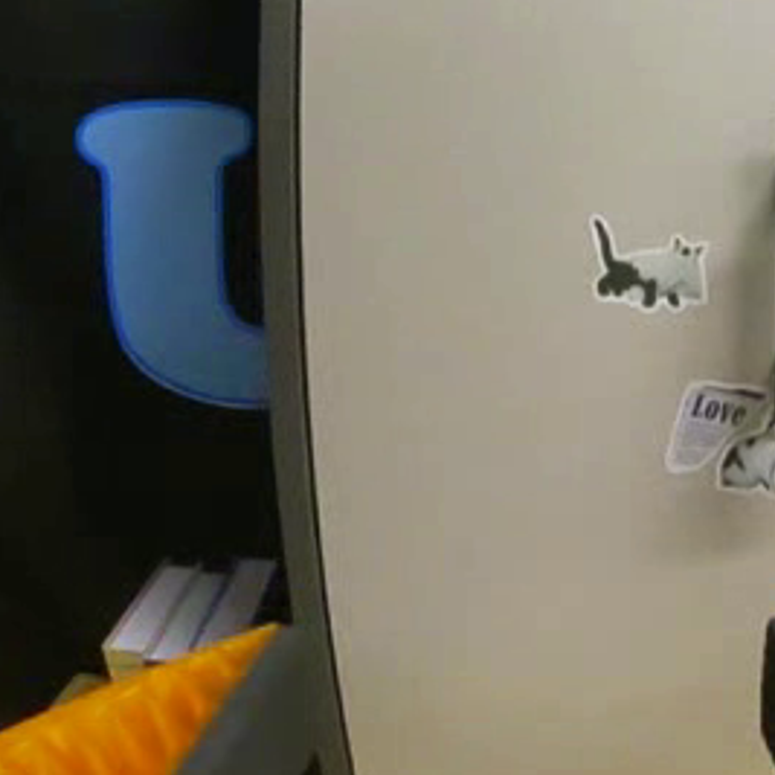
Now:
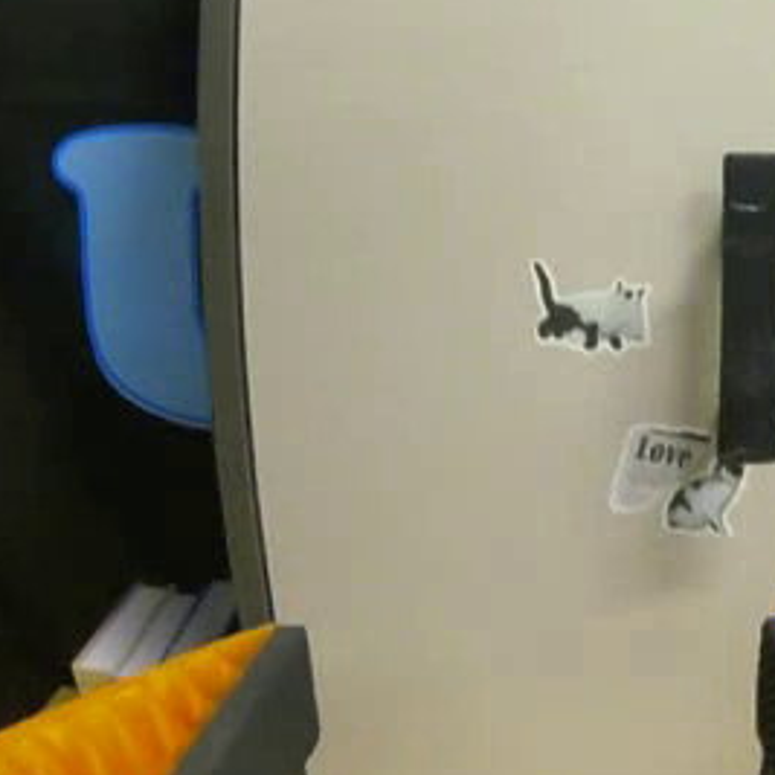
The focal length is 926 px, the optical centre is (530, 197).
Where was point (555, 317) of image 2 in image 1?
[614, 274]
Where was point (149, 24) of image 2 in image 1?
[174, 2]
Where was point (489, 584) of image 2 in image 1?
[542, 551]
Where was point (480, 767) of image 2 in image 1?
[526, 741]
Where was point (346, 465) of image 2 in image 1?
[402, 429]
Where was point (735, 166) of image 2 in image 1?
out of view
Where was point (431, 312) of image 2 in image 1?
[491, 272]
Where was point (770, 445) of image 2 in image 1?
out of view
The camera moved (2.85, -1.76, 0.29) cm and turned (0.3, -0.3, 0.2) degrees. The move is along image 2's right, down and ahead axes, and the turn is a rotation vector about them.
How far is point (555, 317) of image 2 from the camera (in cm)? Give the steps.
Same point in image 1: (614, 274)
Lens distortion: too large to triangulate
Depth ≈ 40.6 cm
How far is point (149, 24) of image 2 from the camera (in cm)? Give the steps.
Same point in image 1: (174, 2)
Lens distortion: too large to triangulate
Depth ≈ 77.3 cm
